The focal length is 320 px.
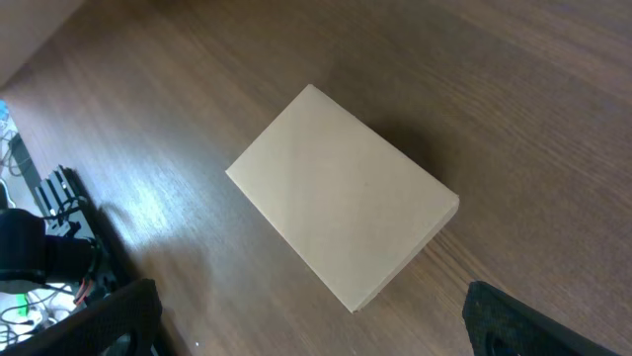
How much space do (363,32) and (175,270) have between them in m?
0.442

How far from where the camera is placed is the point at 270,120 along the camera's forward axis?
0.480 metres

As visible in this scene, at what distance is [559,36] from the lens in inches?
15.36

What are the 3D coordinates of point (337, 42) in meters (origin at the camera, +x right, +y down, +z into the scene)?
(0.037, -0.205, 0.486)

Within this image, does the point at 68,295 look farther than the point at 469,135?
Yes

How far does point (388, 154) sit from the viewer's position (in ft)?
0.993

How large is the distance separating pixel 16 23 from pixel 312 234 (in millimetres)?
844

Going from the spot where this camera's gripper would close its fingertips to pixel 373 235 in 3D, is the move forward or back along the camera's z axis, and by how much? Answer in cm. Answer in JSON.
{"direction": "forward", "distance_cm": 18.9}

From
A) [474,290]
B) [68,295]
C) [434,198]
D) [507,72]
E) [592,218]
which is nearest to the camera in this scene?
[474,290]

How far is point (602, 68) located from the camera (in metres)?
0.365

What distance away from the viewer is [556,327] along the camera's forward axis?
6.6 cm

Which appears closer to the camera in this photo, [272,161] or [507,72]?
[272,161]

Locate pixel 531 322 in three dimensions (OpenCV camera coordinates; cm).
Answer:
(4.7, 3.1, 6.8)

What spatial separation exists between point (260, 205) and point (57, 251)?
0.981ft

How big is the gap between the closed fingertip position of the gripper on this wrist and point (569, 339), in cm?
6.0

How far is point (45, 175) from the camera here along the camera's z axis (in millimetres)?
593

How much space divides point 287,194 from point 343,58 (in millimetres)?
256

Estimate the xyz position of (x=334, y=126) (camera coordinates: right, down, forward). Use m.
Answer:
(0.022, -0.052, 0.329)

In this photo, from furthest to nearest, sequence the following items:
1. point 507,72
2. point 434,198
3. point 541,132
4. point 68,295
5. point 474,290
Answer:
point 68,295
point 507,72
point 541,132
point 434,198
point 474,290

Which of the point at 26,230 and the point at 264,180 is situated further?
the point at 26,230

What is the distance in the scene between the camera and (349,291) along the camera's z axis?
0.907 ft

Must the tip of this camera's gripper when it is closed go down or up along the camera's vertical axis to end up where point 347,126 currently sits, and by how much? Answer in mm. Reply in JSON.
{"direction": "up", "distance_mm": 86}

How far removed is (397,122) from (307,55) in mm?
182

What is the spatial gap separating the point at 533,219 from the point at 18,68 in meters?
1.037

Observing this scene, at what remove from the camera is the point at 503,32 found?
413 millimetres

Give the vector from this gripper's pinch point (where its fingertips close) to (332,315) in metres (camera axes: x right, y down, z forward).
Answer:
(0.022, 0.127, 0.277)

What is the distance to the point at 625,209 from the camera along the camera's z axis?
1.050 feet
